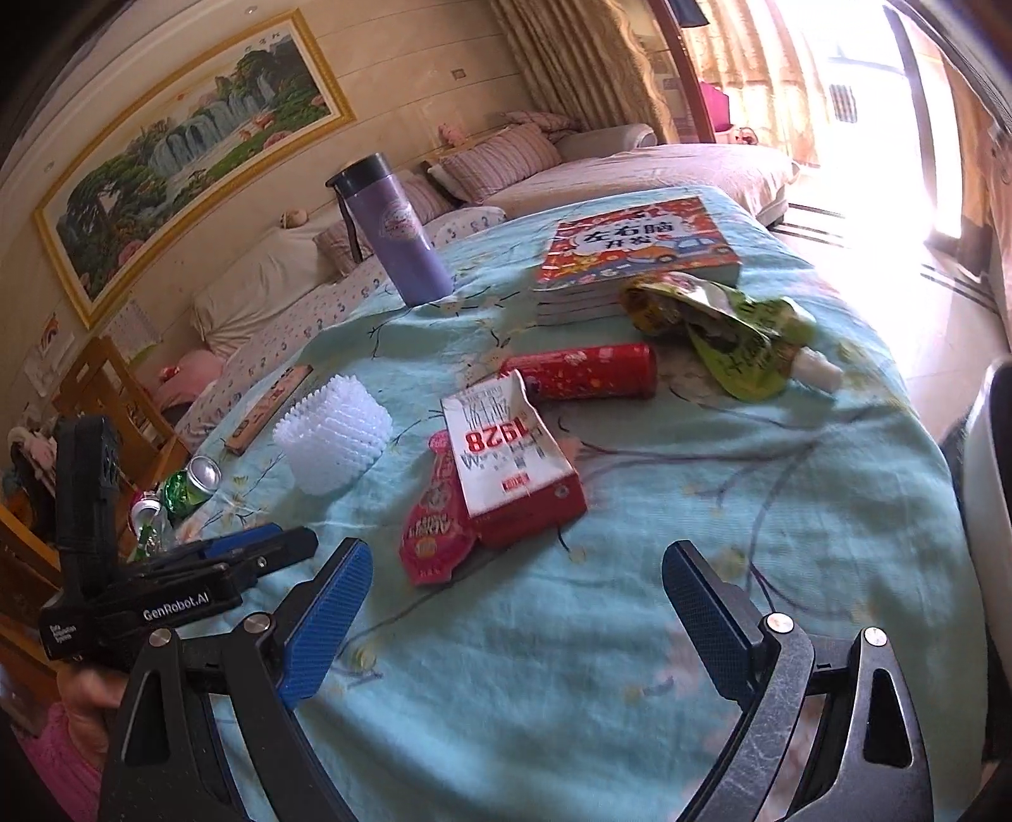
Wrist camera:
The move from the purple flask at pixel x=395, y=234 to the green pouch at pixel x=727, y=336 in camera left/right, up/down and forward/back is 0.25 m to the right, 0.16 m down and 0.18 m back.
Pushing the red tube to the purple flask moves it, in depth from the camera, farther
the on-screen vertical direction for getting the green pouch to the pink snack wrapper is down
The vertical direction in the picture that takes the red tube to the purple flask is up.
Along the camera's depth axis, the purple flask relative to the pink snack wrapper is farther.
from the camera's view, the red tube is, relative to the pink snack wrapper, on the right.
